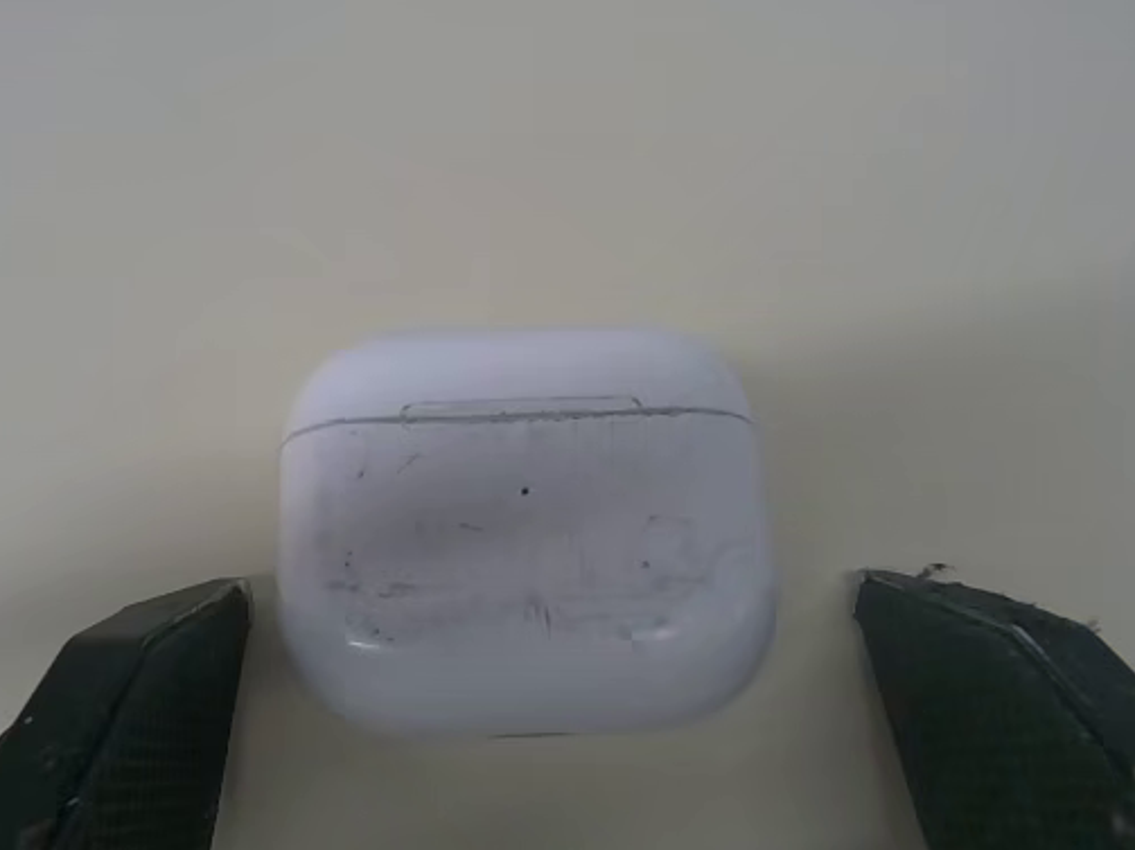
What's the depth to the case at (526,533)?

8.6cm

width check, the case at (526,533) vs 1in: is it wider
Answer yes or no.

yes

